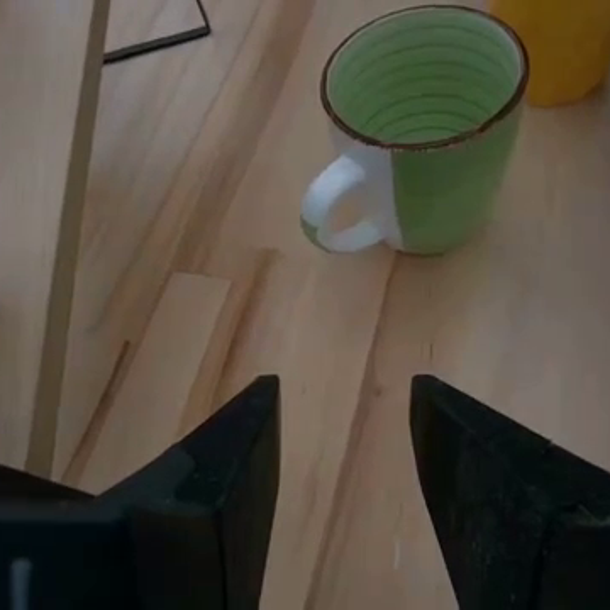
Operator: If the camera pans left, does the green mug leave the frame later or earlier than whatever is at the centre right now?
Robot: earlier
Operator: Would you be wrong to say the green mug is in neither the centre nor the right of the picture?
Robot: yes
